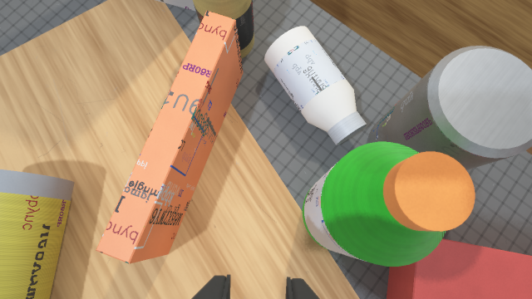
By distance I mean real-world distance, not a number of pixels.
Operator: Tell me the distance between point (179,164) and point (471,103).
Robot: 17.7 cm
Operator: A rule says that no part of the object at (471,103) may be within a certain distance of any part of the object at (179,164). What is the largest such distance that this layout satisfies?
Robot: 12.6 cm
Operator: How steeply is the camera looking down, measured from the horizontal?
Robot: 76 degrees
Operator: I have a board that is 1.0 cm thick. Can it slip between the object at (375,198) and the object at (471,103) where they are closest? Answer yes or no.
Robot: Yes
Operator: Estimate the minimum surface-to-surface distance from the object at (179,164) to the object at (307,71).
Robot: 2.0 cm
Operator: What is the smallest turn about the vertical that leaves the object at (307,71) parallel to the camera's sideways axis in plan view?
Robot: 57 degrees
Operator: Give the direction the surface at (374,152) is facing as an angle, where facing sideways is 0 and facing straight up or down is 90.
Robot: 30 degrees
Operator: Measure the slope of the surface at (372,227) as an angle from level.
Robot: 60 degrees
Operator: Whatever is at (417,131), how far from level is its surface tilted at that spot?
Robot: 90 degrees
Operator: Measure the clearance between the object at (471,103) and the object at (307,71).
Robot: 0.8 cm
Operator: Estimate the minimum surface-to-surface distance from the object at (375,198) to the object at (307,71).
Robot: 2.2 cm
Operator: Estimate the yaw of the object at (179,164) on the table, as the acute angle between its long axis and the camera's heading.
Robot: 19 degrees
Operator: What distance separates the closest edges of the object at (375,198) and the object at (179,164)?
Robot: 9.1 cm
